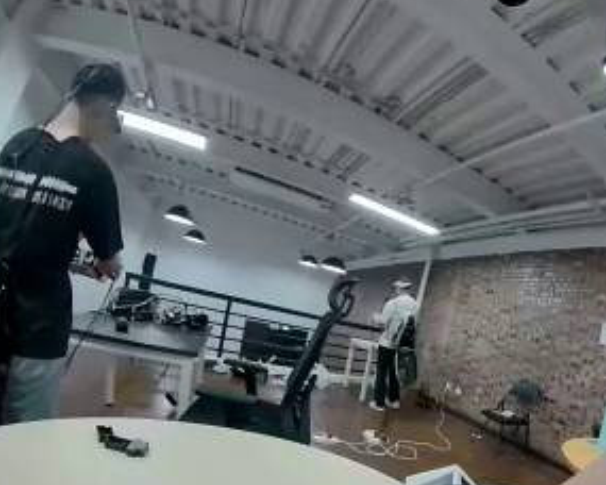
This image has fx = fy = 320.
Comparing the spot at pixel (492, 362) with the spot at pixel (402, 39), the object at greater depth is the spot at pixel (492, 362).
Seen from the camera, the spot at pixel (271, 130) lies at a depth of 4.3 m.
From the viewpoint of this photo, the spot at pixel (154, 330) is 2.0 m away.
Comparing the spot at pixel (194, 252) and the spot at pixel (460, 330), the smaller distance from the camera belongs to the spot at pixel (460, 330).
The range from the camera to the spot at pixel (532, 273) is 3.1 m.
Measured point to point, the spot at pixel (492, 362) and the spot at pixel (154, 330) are 3.5 m apart.
